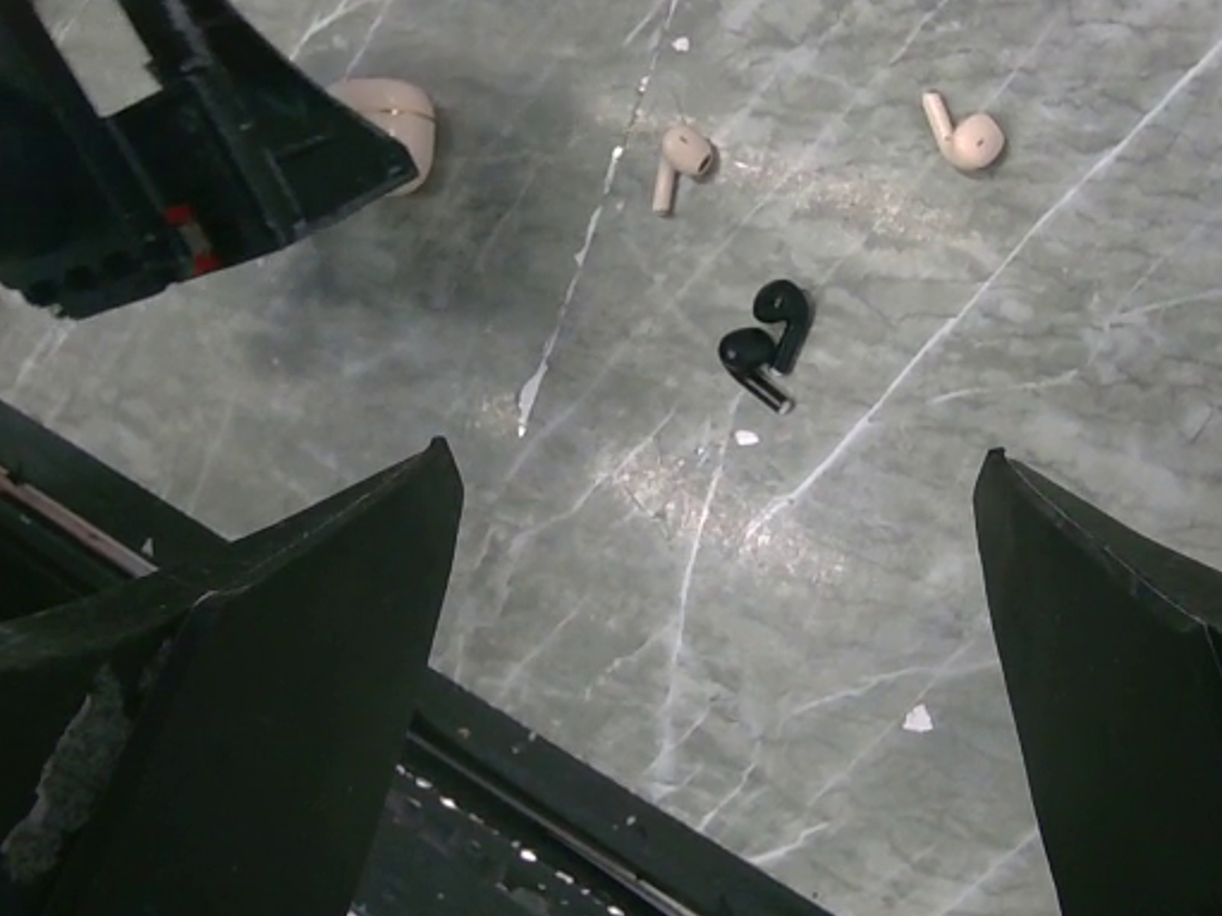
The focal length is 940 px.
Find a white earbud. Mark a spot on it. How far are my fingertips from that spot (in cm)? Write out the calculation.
Where the fingertips would meet: at (712, 478), depth ≈ 14.9 cm
White earbud: at (972, 144), depth ≈ 29.1 cm
Ahead = object depth − fingertip depth = 29.1 − 14.9 = 14.2 cm
Right of the fingertips ≈ 7.5 cm
Down from the fingertips ≈ -8.5 cm
Distance = √(ahead² + right² + down²) = √(14.2² + 7.5² + (-8.5)²) = 18.2 cm
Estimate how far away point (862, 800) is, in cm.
30.5
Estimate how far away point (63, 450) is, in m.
0.44
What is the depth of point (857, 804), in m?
0.31
